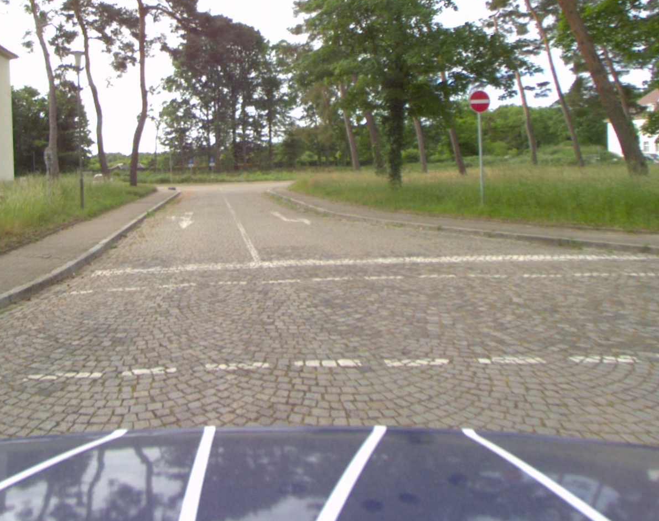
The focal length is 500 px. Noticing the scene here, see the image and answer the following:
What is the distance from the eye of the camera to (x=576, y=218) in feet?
41.5

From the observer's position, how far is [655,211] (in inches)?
463

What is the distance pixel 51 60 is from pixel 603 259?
74.2 ft

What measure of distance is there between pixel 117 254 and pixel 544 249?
8.56 meters

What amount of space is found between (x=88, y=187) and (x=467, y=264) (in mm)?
15458

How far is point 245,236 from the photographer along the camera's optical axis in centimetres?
1253

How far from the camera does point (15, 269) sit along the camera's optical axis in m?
7.81

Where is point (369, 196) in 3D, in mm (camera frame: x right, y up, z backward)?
(1273, 2403, -19336)

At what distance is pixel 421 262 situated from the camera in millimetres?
9541

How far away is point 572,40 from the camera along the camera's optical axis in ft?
69.9

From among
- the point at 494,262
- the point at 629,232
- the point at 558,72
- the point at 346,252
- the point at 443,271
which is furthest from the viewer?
the point at 558,72

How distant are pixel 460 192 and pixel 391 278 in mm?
7680

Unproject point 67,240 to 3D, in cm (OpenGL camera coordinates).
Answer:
(-620, 37, -1095)

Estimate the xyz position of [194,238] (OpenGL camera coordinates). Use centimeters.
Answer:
(-334, 50, -1196)

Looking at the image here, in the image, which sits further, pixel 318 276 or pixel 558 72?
pixel 558 72

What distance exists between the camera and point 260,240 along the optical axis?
38.4ft

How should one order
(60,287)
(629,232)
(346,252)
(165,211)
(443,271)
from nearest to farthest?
(60,287), (443,271), (346,252), (629,232), (165,211)

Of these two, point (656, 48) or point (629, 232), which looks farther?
point (656, 48)

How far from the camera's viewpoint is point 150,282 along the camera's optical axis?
7.68 m

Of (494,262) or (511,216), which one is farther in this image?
(511,216)

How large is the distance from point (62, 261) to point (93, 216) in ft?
24.4

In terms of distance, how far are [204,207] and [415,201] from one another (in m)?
9.27

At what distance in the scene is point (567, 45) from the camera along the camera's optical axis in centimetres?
2180
